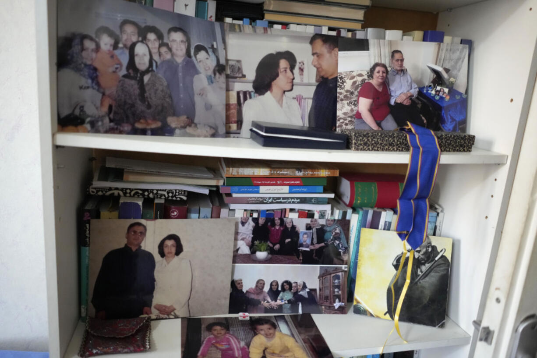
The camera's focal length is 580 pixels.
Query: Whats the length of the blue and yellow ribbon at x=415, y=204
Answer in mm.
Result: About 406 millimeters
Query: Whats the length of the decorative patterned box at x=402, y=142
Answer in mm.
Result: About 236 millimeters
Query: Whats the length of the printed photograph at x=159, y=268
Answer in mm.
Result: About 262 millimeters
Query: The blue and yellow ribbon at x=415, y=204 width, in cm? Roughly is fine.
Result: About 5 centimeters
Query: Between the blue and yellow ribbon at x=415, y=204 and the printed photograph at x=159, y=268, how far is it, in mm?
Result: About 480 millimeters
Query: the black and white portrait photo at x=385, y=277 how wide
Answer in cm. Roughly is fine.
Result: About 18 centimeters
